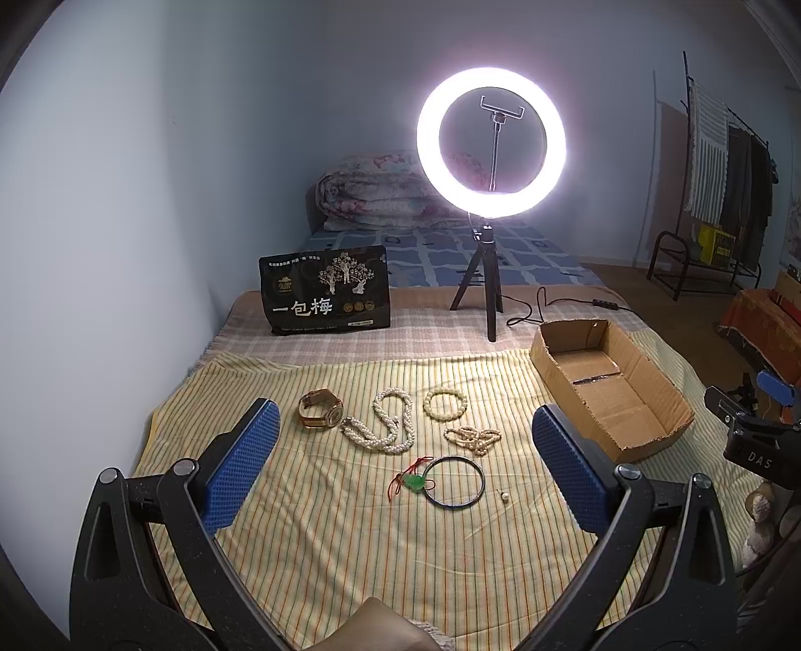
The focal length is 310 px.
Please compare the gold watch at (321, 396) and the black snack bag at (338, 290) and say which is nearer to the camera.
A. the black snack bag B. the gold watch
B.
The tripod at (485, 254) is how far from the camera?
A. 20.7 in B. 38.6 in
A.
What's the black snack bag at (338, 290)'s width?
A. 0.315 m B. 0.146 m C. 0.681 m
B.
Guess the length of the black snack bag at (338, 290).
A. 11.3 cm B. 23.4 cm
B.
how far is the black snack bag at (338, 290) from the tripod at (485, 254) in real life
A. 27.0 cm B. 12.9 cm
A.
